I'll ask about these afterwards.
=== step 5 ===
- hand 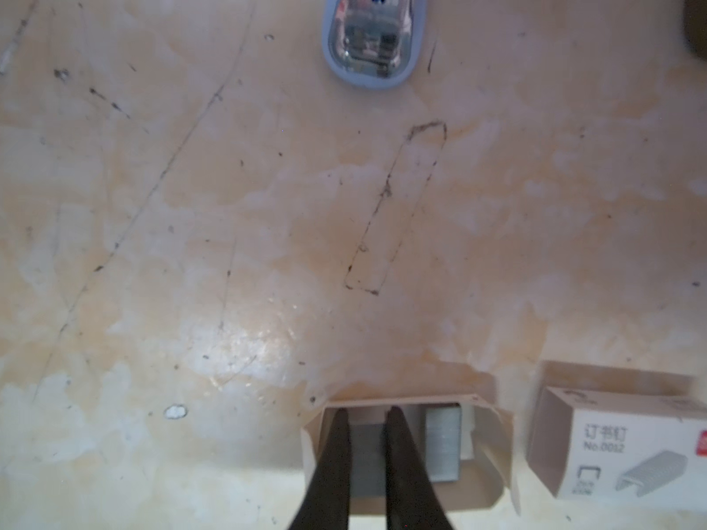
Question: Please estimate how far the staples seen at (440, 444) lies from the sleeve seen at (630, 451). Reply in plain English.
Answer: Roughly 5.8 cm in a straight line.

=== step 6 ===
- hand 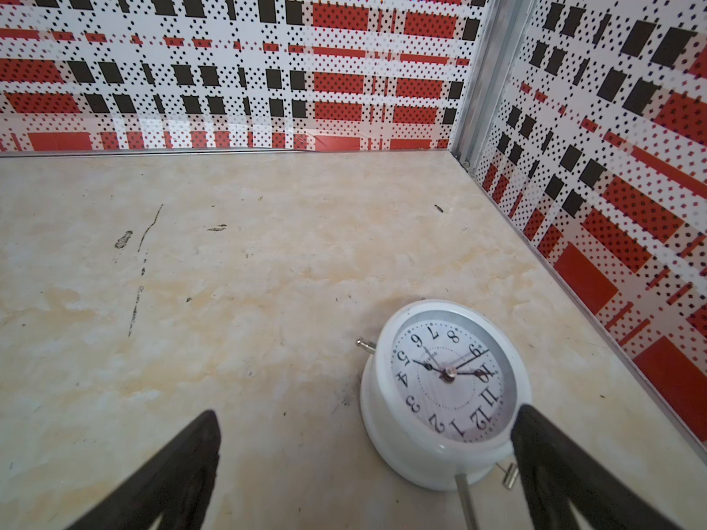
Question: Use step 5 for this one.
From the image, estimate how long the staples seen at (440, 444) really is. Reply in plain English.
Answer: Around 2.5 cm, longest side.

